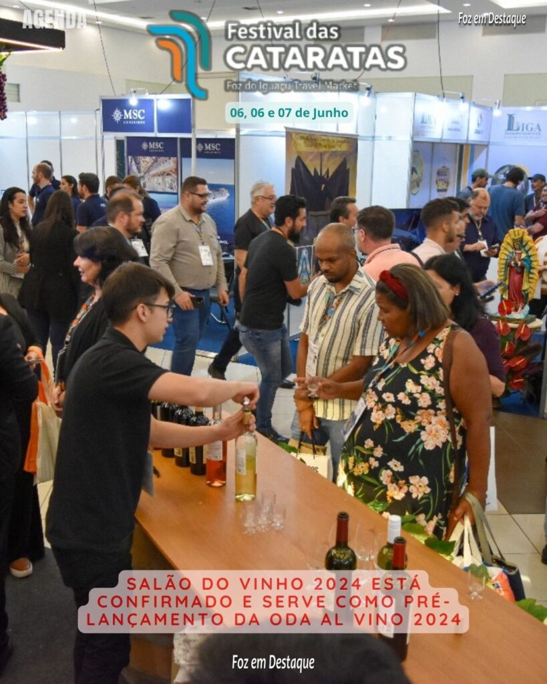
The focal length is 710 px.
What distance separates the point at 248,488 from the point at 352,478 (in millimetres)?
395

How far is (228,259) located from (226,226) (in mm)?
371

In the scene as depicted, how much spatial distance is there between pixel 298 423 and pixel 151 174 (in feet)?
19.9

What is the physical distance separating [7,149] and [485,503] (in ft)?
39.0

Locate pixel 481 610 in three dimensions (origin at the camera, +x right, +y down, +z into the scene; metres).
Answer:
(0.52, 0.68, 1.77)

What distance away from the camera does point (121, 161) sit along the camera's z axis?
10820 mm

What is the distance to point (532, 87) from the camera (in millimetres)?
13375

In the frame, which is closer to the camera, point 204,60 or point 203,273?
point 203,273

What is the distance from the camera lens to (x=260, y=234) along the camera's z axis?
16.7ft

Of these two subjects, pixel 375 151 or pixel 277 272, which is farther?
pixel 375 151

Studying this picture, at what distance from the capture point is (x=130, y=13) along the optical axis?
14094mm

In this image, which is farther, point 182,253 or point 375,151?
point 375,151

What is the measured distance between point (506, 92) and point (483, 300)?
11703 millimetres

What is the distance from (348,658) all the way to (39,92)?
15182mm

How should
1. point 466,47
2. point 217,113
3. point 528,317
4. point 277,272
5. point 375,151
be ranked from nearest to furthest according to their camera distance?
point 277,272 → point 528,317 → point 217,113 → point 375,151 → point 466,47

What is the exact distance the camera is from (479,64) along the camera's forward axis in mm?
13781

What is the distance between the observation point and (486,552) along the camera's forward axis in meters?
2.13

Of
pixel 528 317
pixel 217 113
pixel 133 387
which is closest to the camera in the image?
pixel 133 387

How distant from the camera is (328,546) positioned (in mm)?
1868

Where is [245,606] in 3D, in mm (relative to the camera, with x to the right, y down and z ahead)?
(-72, 676, 1801)

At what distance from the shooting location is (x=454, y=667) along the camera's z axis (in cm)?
158

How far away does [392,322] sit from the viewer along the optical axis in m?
2.39

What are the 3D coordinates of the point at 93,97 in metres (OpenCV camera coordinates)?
(-3.86, -5.24, 15.11)
